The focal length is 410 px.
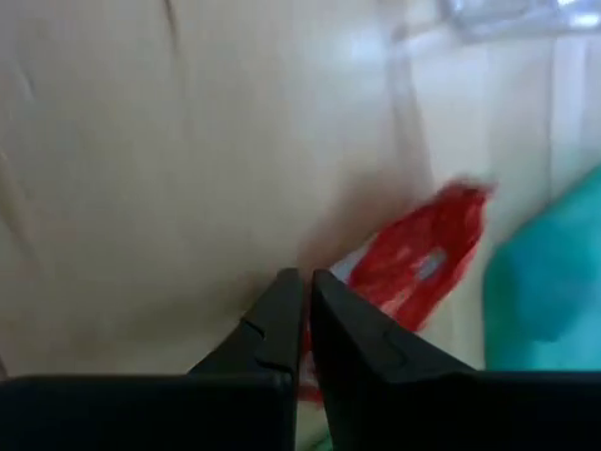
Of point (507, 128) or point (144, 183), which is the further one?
point (507, 128)

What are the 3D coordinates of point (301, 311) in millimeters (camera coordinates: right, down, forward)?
(0, 18, 85)

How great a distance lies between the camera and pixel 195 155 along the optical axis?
3.69 inches

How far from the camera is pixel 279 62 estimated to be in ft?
0.340

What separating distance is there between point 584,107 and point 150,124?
232 millimetres

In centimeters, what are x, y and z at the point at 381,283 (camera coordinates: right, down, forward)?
(2.2, 1.6, 11.6)

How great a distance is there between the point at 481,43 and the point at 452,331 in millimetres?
116

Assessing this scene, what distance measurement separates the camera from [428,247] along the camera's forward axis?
12.3cm

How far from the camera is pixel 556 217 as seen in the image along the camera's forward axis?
0.202 metres

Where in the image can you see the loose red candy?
[369,295]

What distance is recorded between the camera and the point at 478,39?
155 mm

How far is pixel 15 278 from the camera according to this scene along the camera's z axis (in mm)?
75

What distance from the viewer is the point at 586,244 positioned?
0.572 feet

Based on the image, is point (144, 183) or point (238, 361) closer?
point (238, 361)

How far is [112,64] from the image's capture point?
0.261 ft

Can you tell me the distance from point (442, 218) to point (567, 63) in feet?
0.453

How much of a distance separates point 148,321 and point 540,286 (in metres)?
0.151

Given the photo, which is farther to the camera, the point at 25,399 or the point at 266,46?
the point at 266,46
